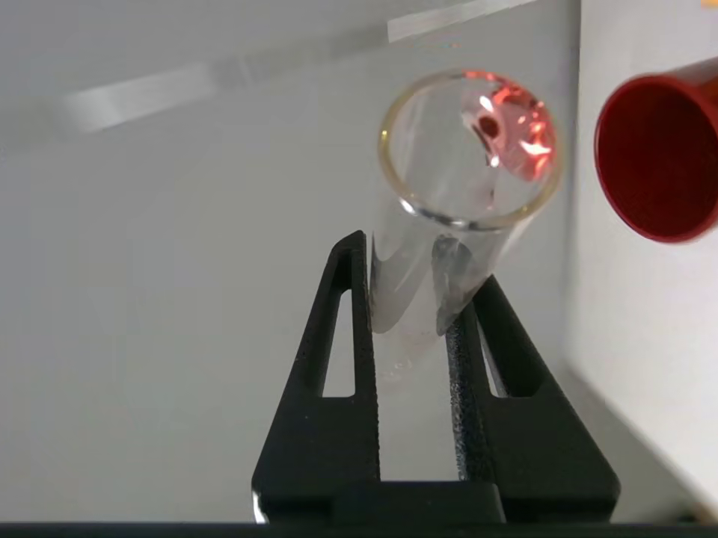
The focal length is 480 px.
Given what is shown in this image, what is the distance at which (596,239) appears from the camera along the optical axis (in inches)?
17.31

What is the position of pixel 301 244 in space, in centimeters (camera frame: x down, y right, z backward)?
(-2.0, -4.8, -40.2)

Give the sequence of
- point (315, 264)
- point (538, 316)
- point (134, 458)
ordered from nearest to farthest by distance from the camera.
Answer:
point (315, 264)
point (134, 458)
point (538, 316)

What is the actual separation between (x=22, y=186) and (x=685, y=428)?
0.55 meters

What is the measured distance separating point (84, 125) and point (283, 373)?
266 millimetres

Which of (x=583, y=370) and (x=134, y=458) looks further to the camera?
(x=583, y=370)

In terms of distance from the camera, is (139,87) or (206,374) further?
(206,374)

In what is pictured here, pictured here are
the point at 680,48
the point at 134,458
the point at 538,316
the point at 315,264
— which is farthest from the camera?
the point at 538,316

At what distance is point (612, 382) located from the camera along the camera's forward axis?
0.49 meters

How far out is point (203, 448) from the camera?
0.48m

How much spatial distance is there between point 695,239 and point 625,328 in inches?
9.55

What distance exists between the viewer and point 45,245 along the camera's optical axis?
356 millimetres

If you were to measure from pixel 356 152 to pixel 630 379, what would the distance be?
337 mm

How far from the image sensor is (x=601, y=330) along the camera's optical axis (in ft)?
1.56

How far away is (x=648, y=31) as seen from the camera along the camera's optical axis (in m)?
0.31

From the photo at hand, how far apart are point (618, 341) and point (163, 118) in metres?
0.44

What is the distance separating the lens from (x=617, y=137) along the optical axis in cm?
26.5

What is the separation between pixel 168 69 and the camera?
1.044 ft

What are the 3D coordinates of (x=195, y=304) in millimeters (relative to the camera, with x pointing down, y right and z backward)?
(30, -138, -407)

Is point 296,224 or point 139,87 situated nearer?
point 139,87

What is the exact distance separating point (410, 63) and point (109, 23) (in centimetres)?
20.4

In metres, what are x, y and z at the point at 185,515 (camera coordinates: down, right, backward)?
(0.267, -0.187, -0.520)

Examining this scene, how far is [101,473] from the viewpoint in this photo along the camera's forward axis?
0.47 meters
